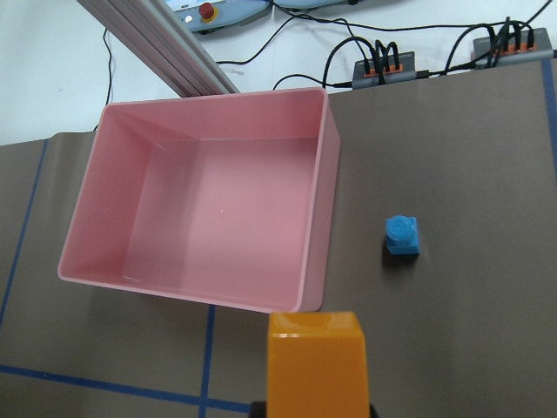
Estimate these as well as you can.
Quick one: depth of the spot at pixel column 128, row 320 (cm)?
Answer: 56.1 centimeters
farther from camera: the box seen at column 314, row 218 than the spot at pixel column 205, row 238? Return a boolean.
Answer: false
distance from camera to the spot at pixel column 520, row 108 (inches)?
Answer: 17.8 inches
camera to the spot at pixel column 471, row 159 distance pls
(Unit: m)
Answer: 0.455 meters
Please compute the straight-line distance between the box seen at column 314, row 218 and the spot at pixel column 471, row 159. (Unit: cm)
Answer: 19.8 centimeters
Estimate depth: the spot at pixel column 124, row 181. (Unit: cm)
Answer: 59.0 centimeters
